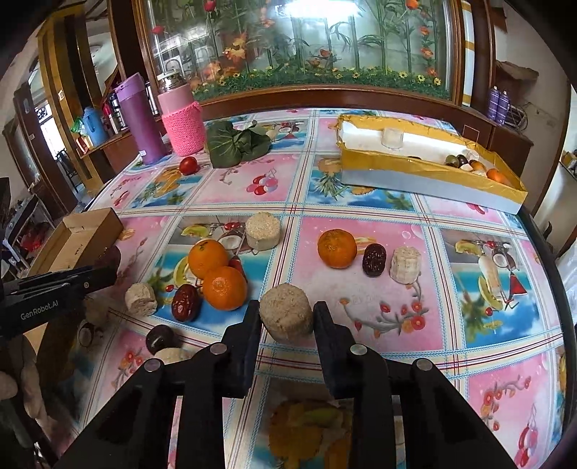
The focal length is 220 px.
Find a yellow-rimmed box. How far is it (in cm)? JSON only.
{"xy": [415, 170], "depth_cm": 20.1}
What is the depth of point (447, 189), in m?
0.207
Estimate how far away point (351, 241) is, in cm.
16.5
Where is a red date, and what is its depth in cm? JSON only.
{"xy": [186, 302], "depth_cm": 15.5}
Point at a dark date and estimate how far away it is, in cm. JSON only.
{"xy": [374, 260], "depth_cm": 16.4}
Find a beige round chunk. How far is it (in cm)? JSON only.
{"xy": [287, 312], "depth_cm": 10.1}
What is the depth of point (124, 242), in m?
0.241
